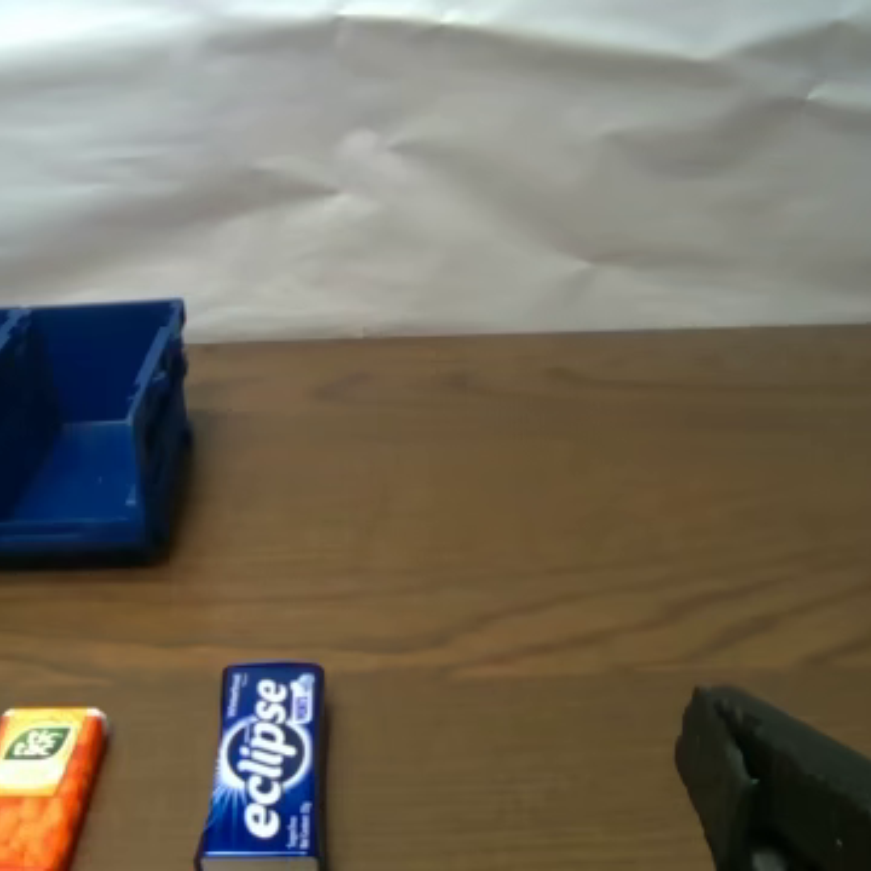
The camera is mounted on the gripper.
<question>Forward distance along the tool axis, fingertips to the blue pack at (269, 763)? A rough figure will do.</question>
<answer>9 cm</answer>
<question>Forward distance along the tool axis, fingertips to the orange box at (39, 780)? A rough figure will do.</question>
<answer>10 cm</answer>
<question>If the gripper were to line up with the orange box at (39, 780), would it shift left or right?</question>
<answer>Left</answer>
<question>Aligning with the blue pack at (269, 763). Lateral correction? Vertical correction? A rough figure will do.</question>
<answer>2 cm left; 13 cm down</answer>
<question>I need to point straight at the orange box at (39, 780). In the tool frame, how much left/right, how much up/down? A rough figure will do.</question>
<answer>9 cm left; 14 cm down</answer>
